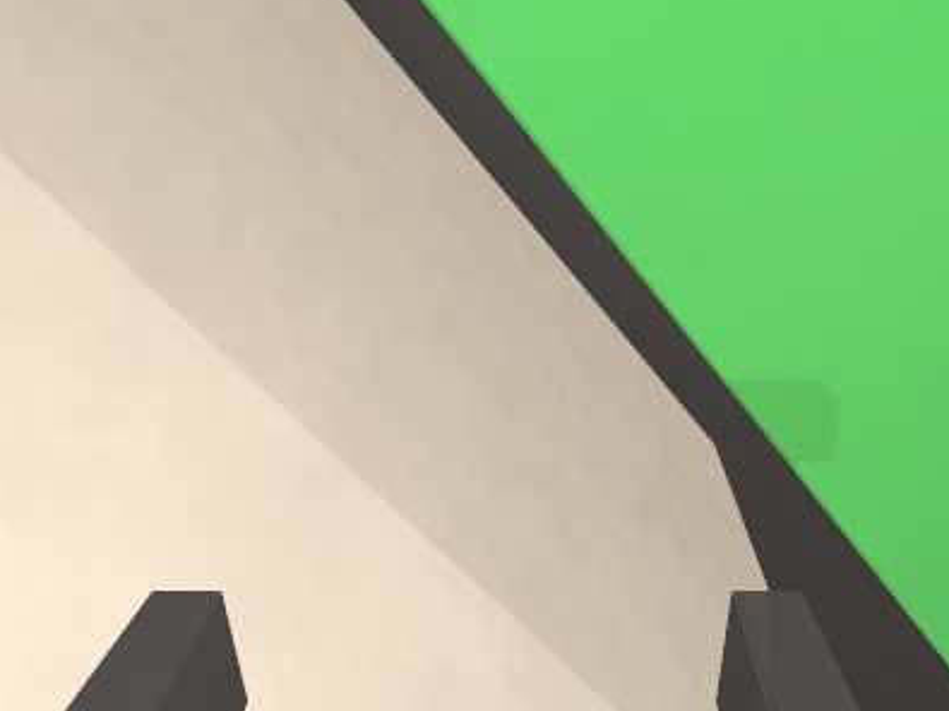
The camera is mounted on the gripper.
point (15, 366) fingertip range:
26.7 cm
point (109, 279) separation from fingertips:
32.1 cm
